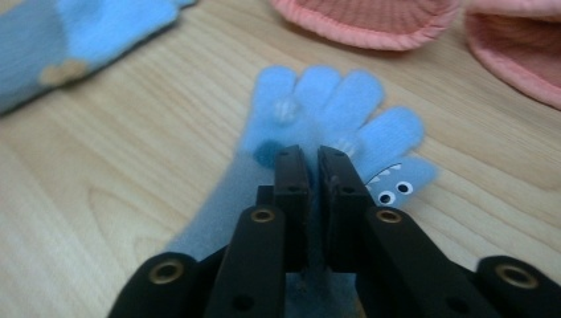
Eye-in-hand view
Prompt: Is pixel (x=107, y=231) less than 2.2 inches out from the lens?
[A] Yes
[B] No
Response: B

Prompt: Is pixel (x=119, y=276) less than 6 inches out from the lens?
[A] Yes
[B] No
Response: A

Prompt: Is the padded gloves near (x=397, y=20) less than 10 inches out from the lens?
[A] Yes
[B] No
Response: A

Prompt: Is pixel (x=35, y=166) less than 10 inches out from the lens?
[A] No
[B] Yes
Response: B

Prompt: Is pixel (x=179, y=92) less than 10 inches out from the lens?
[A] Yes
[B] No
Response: A

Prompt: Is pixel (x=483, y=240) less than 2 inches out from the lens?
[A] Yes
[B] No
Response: B

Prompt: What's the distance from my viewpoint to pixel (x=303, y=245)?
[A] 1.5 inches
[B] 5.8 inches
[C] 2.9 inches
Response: C

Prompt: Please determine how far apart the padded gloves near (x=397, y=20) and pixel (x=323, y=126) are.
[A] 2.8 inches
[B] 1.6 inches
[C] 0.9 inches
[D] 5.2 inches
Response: A

